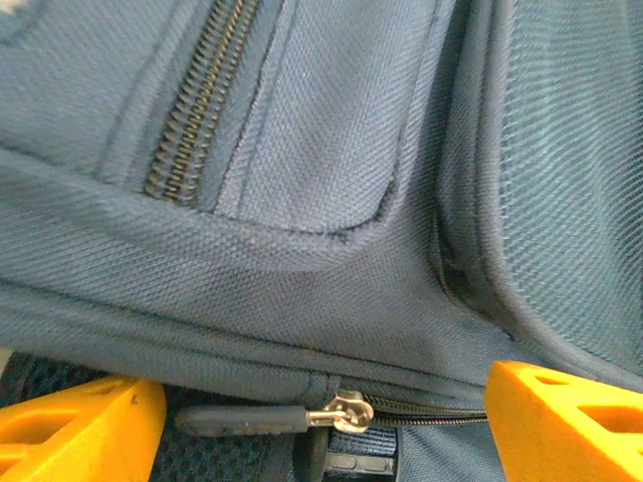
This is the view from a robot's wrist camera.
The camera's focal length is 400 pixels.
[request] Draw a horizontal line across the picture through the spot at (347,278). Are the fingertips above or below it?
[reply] below
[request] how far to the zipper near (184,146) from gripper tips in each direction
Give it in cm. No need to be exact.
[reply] left: 2, up: 6, back: 0
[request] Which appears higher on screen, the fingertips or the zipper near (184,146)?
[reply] the zipper near (184,146)
